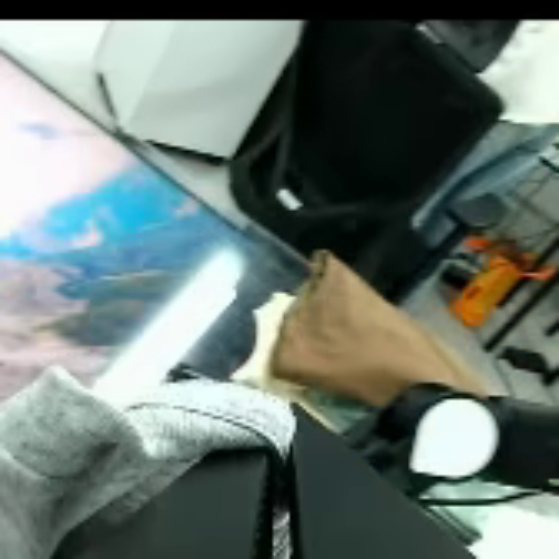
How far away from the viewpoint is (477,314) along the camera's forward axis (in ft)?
9.733

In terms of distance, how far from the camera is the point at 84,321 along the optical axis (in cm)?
90.7

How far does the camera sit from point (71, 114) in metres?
1.185

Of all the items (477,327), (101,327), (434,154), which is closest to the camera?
(101,327)

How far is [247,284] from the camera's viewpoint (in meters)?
1.102

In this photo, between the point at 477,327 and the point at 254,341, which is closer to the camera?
the point at 254,341

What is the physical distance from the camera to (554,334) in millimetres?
3266

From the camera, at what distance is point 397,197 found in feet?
5.243

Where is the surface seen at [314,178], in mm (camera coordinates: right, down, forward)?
(77, -223, 1764)

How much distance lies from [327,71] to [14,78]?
66.2cm

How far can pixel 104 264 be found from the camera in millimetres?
989

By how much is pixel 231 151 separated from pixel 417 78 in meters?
1.252

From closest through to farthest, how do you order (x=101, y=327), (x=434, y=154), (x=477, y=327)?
(x=101, y=327) → (x=434, y=154) → (x=477, y=327)

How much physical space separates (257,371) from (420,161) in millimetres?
744

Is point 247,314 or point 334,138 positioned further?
point 334,138

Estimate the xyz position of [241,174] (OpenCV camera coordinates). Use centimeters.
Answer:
(-8.0, -22.0, 168.5)

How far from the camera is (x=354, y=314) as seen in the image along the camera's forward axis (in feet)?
3.053

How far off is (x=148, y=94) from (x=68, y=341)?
5.335ft

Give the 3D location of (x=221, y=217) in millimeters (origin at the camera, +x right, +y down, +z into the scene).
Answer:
(-86, -91, 1185)

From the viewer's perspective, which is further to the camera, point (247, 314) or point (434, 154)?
point (434, 154)

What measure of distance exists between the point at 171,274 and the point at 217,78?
4.987 ft

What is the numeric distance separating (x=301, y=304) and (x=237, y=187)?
2.603 ft

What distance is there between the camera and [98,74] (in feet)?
8.451
